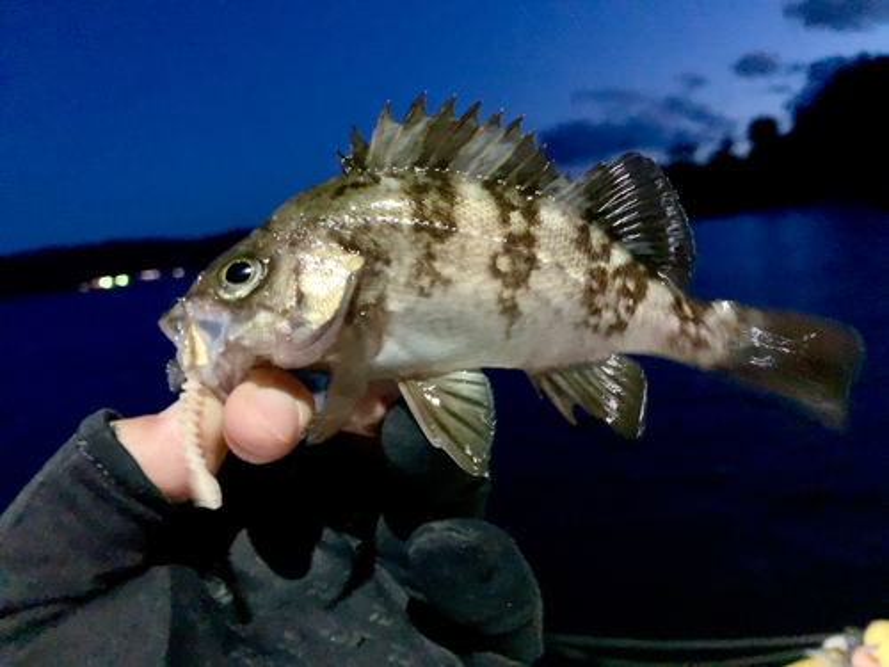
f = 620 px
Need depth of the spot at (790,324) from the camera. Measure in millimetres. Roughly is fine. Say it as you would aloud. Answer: One hundred sixty-five millimetres
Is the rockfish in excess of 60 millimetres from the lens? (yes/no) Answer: Yes
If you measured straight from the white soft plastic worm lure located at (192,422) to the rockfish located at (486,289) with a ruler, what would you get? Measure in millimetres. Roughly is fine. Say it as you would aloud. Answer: Seventy-three millimetres
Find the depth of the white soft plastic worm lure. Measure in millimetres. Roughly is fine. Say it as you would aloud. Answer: One hundred thirty-seven millimetres
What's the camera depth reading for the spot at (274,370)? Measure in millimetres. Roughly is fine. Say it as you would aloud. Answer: One hundred forty-three millimetres
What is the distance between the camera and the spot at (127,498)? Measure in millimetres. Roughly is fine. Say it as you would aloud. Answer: One hundred forty-two millimetres
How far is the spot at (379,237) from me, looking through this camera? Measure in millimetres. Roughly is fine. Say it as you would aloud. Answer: One hundred forty-five millimetres
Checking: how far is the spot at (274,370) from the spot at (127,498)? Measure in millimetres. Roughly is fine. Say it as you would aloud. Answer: Forty-four millimetres
